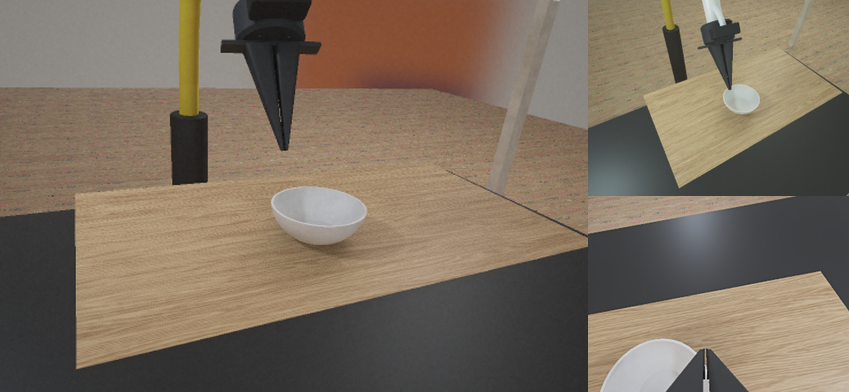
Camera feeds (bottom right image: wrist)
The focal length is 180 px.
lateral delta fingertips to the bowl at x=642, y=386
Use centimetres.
Centering the tool tip on the bowl at x=642, y=386 calls for a sideways translation of 7.9 centimetres left.
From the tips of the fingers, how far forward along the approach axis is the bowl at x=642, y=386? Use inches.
The axial distance from the jaws to the bowl at x=642, y=386 is 3.7 inches.
